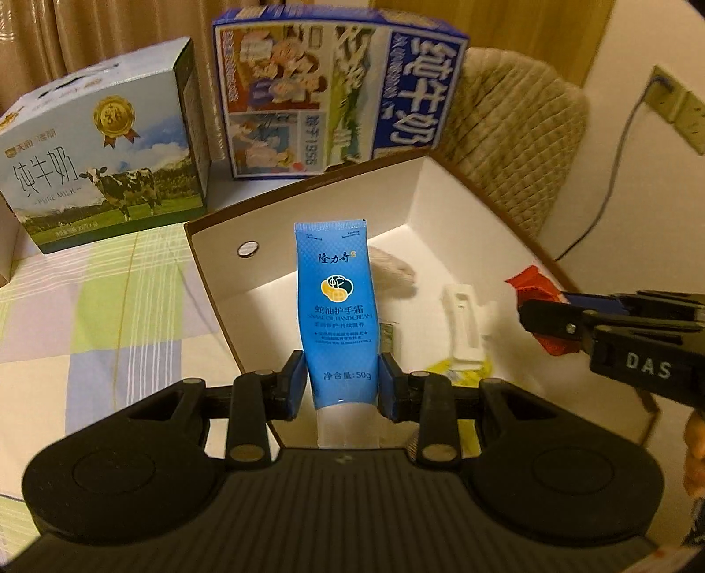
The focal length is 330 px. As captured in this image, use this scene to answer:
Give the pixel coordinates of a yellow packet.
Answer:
(458,376)

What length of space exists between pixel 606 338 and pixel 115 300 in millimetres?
413

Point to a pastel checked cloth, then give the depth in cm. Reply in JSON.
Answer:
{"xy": [102, 309], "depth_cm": 29.1}

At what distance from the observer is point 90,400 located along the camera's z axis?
0.235 m

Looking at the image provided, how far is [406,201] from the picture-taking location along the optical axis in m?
0.354

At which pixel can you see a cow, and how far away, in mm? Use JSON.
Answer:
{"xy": [102, 176], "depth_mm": 275}

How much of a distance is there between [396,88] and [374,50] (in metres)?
0.055

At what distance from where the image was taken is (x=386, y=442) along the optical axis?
0.243 m

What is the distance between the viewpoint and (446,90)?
32.8 centimetres

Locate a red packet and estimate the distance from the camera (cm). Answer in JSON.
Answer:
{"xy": [529, 278], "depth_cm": 17.1}

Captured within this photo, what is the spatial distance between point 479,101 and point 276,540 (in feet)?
1.757

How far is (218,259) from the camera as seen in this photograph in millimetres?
264

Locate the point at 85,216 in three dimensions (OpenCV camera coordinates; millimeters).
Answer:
(-315, -76, 303)

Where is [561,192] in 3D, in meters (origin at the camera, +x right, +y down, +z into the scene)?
(0.508, -0.203, 0.630)

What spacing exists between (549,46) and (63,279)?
83.5 centimetres

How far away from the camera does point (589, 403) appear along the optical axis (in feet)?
0.725

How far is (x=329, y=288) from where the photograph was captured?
0.164m

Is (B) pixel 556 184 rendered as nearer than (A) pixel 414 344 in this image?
No

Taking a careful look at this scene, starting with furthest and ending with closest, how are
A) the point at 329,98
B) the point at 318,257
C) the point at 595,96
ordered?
the point at 595,96 > the point at 329,98 > the point at 318,257

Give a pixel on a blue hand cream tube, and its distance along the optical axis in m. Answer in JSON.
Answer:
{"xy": [337, 304], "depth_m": 0.160}

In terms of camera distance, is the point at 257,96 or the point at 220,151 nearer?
the point at 257,96

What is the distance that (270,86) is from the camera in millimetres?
309
